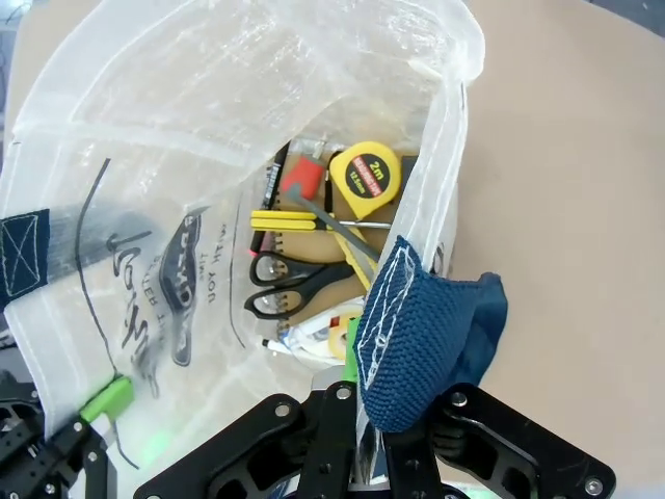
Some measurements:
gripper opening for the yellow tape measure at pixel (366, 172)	2.5 in
